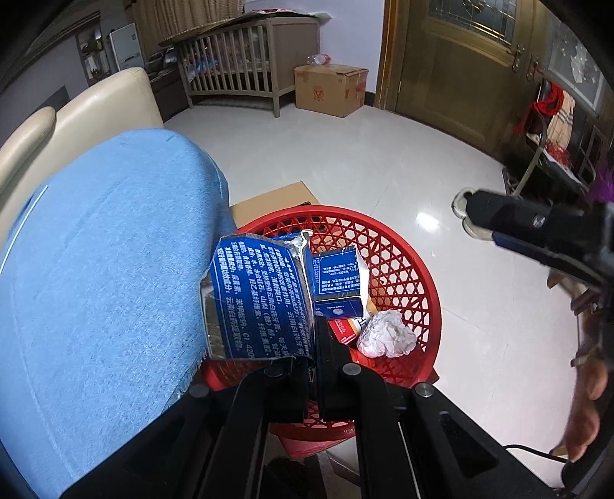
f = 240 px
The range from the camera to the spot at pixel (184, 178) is 239 mm.
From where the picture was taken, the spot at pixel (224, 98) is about 1817 mm away.
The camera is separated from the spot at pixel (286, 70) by 1331 mm.
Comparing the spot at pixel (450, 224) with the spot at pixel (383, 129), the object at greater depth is the spot at pixel (383, 129).
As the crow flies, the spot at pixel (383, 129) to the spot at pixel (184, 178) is 1687 mm.
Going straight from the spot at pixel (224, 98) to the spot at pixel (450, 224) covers 2255 mm.
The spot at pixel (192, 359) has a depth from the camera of 141 mm.
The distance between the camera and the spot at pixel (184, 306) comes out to 158 mm.
